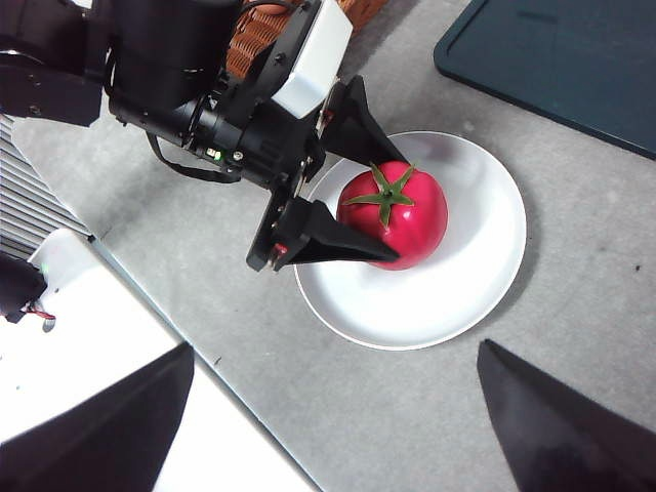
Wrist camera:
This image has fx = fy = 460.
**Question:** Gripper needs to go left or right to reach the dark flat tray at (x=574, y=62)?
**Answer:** Going by the photo, right.

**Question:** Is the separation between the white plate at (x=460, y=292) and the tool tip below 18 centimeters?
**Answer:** No.

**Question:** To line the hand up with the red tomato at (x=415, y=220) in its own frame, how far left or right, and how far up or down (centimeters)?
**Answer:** To line the gripper up with the red tomato at (x=415, y=220) in its own frame, it should move 5.2 centimeters to the right and 2.4 centimeters down.

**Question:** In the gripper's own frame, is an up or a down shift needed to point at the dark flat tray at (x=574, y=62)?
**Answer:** Move up.

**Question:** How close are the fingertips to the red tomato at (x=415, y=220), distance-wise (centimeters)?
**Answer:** It measures 19.5 centimeters.

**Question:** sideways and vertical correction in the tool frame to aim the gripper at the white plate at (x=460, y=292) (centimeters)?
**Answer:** It's 9.2 centimeters to the right and 8.5 centimeters down in the gripper's frame.

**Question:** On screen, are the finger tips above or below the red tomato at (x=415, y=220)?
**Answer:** In the photo, the finger tips are below the red tomato at (x=415, y=220).

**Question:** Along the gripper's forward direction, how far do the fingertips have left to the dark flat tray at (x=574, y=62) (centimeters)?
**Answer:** 29.9 centimeters.

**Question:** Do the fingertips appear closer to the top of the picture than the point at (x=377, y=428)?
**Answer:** Yes.

